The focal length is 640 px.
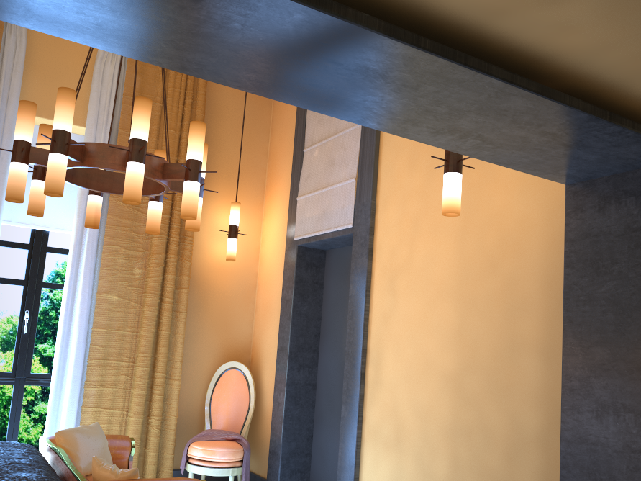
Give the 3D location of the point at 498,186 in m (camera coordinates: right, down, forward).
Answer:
(0.98, -0.30, 3.51)

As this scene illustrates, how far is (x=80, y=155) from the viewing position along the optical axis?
3276mm

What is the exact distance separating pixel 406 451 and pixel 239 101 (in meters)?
3.73

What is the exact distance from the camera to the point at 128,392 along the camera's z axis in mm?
5205

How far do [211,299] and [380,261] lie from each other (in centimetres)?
203

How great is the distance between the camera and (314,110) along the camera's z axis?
2.19 m

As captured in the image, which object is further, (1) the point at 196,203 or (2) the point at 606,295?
(1) the point at 196,203

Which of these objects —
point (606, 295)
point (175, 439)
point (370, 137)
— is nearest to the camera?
point (606, 295)

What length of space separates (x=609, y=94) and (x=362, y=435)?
2.88m

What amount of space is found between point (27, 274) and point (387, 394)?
3.16 m

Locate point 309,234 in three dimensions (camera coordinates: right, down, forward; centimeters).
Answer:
(-9, -5, 518)

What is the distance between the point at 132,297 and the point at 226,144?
5.59ft

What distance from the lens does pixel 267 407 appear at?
549 cm

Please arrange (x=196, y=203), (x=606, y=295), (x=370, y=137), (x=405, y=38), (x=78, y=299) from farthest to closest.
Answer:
(x=78, y=299), (x=370, y=137), (x=196, y=203), (x=606, y=295), (x=405, y=38)

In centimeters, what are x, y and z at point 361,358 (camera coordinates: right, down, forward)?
(28, 80, 433)

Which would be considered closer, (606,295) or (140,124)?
(606,295)

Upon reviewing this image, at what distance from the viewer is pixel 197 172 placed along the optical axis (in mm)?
3449

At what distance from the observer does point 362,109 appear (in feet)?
7.06

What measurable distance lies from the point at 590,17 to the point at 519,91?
310mm

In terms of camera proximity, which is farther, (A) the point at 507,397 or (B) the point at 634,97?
(A) the point at 507,397

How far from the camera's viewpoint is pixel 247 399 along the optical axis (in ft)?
18.2

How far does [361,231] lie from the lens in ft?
15.0

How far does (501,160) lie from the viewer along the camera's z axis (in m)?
2.58
